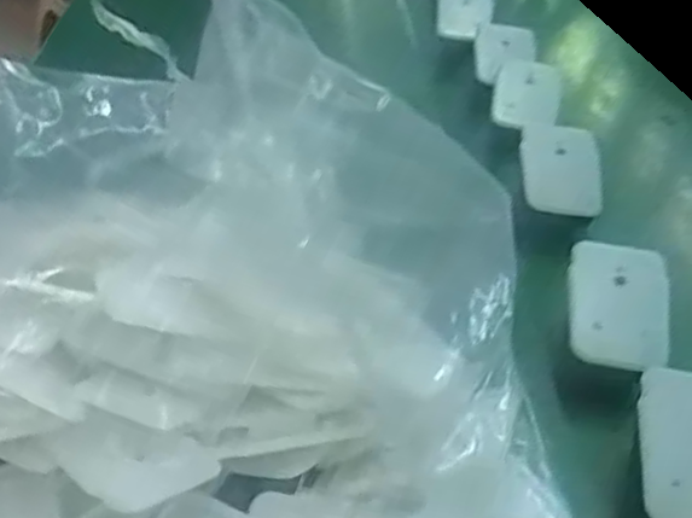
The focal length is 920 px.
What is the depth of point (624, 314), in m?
0.41
